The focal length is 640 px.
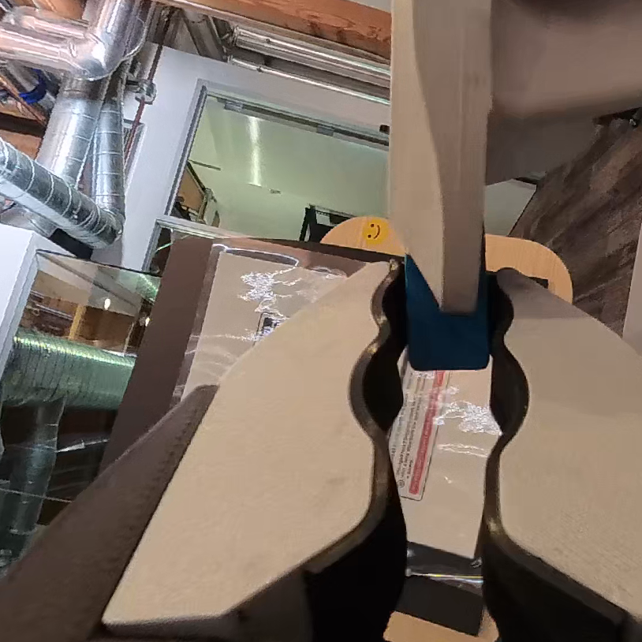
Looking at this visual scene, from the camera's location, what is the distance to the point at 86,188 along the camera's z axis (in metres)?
3.816

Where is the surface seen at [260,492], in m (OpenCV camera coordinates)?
(-0.006, 0.021, 0.080)

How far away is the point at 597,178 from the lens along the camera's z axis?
9.888 ft

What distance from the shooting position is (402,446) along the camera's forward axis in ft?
1.719

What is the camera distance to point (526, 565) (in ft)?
0.217

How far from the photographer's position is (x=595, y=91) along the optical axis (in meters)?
0.099

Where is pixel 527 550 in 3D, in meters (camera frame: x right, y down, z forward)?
(0.023, 0.025, 0.067)

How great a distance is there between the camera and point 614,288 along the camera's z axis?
2478 millimetres

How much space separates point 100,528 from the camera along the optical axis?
0.078m

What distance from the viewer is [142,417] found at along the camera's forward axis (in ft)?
2.141

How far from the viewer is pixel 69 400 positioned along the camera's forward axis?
468.1cm
